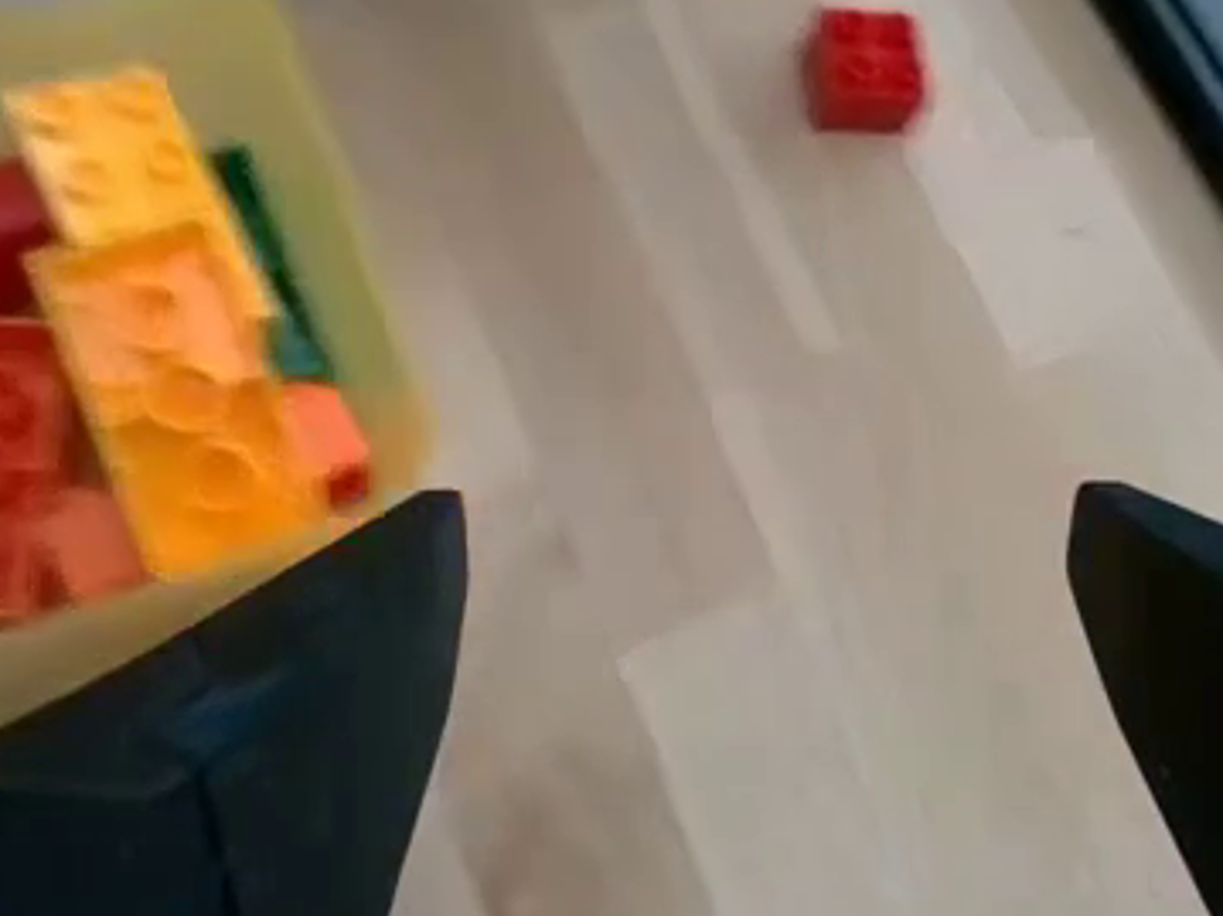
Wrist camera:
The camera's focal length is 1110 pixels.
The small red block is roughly 3.6 centimetres across.
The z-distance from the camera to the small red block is 32.4 centimetres.
